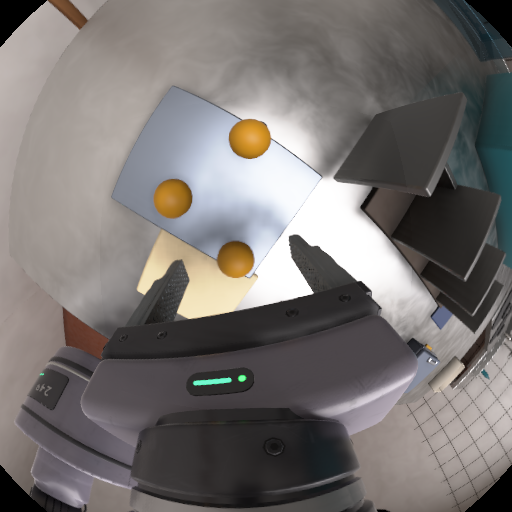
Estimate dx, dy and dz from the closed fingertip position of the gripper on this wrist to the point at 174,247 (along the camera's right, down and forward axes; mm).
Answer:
(-68, -12, 13)

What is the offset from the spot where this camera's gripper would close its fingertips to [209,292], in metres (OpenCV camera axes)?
(-0.035, 0.039, 0.037)

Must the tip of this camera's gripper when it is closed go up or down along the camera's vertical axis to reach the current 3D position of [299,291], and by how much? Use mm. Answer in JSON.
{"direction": "down", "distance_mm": 41}

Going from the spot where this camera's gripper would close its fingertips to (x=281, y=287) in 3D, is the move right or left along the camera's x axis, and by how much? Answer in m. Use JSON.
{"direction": "right", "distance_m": 0.049}

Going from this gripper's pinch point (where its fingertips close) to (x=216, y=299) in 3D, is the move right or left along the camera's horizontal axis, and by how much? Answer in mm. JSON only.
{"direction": "left", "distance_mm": 28}

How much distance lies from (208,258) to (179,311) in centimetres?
8.4

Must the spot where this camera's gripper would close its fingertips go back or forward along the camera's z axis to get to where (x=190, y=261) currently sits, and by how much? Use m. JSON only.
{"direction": "forward", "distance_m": 0.020}

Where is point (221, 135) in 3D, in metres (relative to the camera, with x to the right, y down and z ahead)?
(-0.030, -0.104, 0.149)

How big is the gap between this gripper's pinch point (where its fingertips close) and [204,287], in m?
0.062

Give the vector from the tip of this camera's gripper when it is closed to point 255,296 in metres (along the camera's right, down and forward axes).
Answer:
(0.017, 0.046, 0.053)

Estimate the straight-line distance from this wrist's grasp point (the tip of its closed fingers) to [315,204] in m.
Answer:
0.101

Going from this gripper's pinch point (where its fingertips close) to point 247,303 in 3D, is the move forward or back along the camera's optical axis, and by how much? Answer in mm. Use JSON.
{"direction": "forward", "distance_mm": 56}

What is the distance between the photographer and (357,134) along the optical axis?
0.173 m

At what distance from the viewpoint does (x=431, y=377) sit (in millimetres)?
503

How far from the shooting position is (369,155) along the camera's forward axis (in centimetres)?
13.3

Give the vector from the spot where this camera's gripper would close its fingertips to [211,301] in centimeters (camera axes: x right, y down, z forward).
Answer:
(-3.4, 5.1, 4.1)

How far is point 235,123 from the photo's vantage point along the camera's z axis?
0.477 feet

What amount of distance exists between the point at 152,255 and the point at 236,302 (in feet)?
0.363

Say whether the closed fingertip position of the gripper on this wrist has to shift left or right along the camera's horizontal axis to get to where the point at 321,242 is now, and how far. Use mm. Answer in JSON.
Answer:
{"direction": "right", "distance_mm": 93}

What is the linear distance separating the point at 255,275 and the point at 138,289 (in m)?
0.145
